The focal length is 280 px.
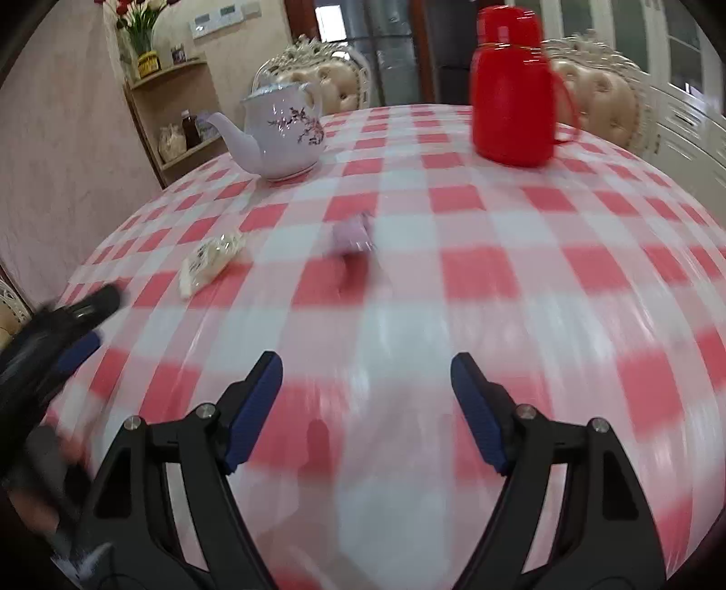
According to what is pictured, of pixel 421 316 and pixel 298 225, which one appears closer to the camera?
pixel 421 316

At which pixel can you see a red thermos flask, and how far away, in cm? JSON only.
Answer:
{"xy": [513, 91], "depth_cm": 25.3}

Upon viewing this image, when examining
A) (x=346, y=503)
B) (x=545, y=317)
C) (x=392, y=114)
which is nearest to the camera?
(x=346, y=503)

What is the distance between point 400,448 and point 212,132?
1206 mm

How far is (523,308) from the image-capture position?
0.535 feet

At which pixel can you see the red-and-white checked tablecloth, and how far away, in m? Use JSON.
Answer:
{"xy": [522, 272], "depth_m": 0.185}

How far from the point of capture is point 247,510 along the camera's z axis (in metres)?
0.099

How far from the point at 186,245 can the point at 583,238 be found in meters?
0.446

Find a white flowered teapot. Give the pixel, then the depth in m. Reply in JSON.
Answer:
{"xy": [282, 136], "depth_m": 0.325}

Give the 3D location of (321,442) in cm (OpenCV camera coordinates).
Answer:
(-2.3, 8.2, 12.6)

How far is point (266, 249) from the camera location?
260mm

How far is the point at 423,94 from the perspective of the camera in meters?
1.388

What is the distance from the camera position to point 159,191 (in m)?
0.756

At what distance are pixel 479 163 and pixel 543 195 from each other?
0.354 feet

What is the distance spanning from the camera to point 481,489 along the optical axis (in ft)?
0.311

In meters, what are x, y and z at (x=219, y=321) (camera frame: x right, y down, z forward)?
(-0.117, 0.030, 0.201)

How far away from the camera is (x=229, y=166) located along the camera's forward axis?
1.743ft

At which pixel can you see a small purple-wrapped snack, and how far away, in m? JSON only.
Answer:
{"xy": [352, 236], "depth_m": 0.212}

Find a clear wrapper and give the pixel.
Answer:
(210, 261)

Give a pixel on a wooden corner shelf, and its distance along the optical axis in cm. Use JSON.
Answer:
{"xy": [173, 118], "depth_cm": 76.0}

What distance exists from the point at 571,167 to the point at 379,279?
352 mm

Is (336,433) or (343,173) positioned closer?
(336,433)

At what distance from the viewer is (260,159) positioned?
33.7cm
